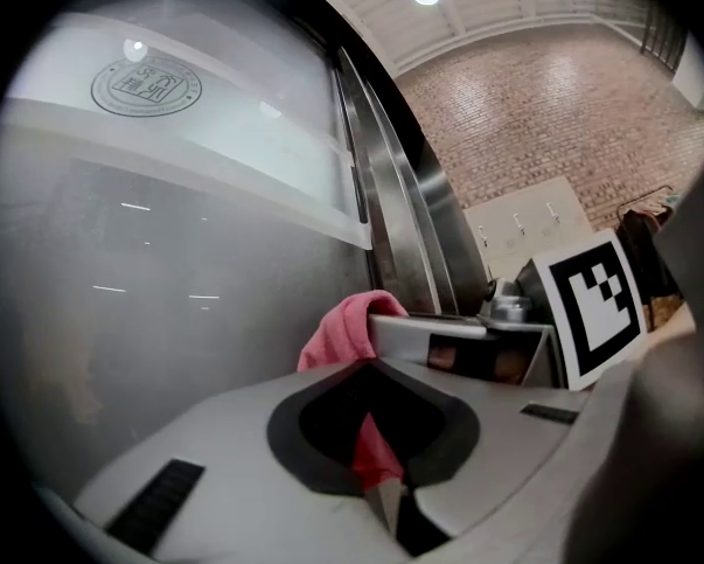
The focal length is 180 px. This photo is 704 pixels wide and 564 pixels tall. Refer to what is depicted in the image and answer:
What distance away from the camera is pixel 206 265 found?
96 millimetres

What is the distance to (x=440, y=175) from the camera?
1108mm

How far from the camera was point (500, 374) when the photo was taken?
0.073 m

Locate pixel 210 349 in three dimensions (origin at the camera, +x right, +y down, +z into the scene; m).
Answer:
(-0.086, 0.042, 0.088)

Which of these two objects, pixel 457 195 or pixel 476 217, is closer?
pixel 476 217

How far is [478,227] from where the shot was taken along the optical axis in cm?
108.7

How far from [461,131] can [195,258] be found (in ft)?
8.655

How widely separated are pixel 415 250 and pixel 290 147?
0.204 metres

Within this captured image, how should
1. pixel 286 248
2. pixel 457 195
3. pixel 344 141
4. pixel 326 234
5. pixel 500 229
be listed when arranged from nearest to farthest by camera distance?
pixel 286 248 → pixel 326 234 → pixel 344 141 → pixel 500 229 → pixel 457 195

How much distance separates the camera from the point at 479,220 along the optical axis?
3.553ft

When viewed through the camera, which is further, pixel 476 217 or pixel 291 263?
pixel 476 217

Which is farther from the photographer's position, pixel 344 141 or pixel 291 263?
pixel 344 141

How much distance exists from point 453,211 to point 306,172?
119.3 cm

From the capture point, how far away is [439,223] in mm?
1102

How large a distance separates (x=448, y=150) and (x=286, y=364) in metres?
2.439

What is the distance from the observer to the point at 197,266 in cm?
9.2

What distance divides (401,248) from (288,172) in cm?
16.1

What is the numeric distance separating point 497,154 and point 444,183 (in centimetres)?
104.4

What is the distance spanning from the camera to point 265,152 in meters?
0.151

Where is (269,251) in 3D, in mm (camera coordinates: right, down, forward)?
(-69, -25, 137)

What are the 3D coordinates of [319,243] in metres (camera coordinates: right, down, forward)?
(-0.036, -0.042, 0.187)

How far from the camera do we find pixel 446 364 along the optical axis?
88 mm

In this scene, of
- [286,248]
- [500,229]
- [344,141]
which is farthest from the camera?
[500,229]
